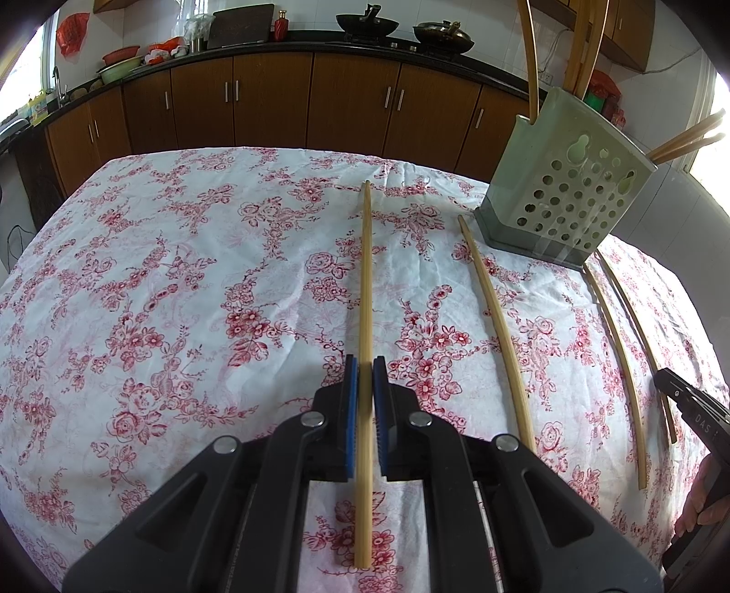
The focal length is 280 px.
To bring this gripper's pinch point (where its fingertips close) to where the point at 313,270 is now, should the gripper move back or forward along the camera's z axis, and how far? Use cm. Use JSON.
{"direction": "forward", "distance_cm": 3.6}

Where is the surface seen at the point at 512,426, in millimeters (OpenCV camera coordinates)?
(78, 67, 121)

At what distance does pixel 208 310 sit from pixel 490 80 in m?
1.396

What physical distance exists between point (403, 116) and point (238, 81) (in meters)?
0.793

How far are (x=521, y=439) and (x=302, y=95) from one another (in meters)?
1.369

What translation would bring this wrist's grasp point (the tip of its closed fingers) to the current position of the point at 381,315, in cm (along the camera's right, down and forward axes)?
(1.0, -2.5, 2.2)

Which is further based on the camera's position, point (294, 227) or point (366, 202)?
point (366, 202)

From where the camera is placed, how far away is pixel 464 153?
1.198 meters

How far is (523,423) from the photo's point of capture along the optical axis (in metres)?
0.119

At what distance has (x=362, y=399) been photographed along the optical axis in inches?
4.59

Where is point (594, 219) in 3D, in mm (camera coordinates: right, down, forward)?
(204, -70, 178)

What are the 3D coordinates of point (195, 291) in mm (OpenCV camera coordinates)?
(-98, -4, 142)

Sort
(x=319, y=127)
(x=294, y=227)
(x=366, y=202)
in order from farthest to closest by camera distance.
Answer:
(x=319, y=127) → (x=366, y=202) → (x=294, y=227)

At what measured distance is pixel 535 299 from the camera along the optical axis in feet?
0.603

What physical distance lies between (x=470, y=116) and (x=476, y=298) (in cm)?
128.3

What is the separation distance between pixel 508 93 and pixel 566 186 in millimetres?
1253

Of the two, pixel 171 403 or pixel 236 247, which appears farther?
pixel 236 247

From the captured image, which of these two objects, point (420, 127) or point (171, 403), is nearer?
point (171, 403)

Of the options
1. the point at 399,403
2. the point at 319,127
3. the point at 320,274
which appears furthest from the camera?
the point at 319,127

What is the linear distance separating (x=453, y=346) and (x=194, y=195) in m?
0.235

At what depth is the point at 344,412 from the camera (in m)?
0.079

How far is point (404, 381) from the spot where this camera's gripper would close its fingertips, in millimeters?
21

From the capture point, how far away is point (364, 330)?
142 millimetres

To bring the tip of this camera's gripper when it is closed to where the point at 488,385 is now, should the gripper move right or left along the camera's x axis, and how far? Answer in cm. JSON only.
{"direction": "right", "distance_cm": 6.7}

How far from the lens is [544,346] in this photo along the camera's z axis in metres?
0.157

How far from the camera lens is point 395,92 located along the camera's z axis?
3.233ft

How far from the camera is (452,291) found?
17.4 cm
